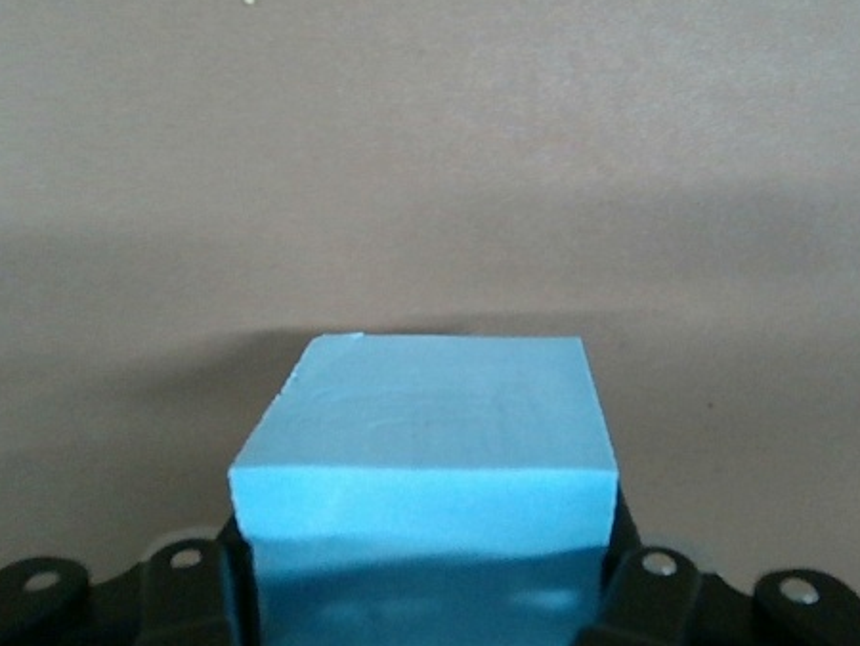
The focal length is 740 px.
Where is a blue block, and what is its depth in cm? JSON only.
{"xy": [427, 480], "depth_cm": 11.2}
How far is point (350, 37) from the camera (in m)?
0.20
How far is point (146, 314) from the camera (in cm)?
19.5
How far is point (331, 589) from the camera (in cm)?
11.8
